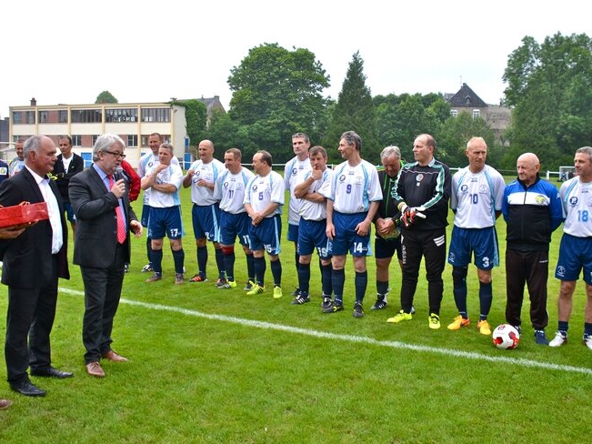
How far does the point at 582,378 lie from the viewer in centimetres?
536

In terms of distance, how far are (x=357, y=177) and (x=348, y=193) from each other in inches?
9.5

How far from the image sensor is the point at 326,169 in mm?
8168

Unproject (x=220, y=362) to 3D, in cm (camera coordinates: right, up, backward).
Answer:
(-78, -145, -578)

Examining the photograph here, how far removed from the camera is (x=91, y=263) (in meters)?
5.29

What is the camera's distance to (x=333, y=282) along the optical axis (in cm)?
797

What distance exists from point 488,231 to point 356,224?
5.63 feet

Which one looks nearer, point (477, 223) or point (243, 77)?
point (477, 223)

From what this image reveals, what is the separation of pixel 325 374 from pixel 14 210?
312 cm

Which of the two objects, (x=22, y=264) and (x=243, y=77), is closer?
(x=22, y=264)

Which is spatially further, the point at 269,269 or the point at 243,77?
the point at 243,77

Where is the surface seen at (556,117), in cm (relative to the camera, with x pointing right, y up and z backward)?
(2829, 1129, -6034)

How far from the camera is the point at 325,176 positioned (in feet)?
26.4

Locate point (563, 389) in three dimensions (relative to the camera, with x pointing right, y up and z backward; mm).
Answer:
(2447, -1536, -5096)

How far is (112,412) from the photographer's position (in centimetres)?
461

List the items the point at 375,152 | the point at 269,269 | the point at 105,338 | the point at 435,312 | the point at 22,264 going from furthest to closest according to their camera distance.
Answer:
the point at 375,152
the point at 269,269
the point at 435,312
the point at 105,338
the point at 22,264

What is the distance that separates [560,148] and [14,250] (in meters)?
63.2

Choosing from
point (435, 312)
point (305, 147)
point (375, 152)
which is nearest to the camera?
point (435, 312)

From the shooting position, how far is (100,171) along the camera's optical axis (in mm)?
5459

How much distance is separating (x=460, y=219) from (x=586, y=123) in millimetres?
60984

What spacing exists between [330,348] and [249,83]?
224 ft

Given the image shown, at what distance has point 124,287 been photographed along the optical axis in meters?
9.19

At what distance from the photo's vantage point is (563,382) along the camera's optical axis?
5.27m
